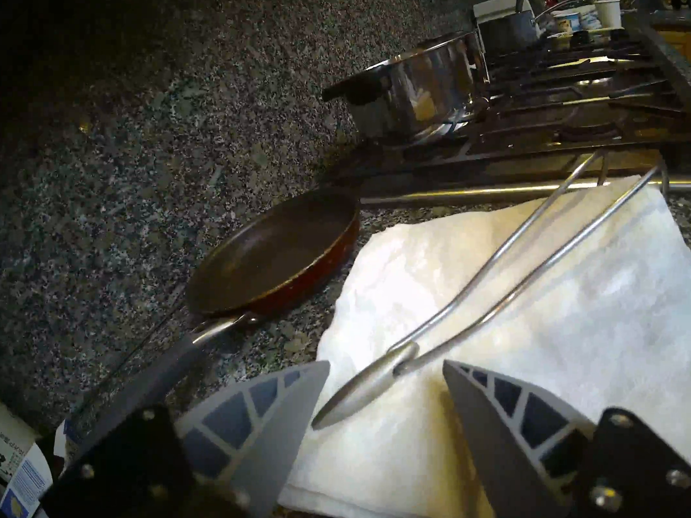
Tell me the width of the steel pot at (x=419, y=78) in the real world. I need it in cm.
10.2 cm

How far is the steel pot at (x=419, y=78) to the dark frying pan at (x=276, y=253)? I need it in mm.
257 mm

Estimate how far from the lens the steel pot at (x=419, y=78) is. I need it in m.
0.334 m

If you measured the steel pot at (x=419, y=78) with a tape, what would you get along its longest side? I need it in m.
0.179 m

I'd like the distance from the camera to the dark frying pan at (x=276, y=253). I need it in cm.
36.5 cm

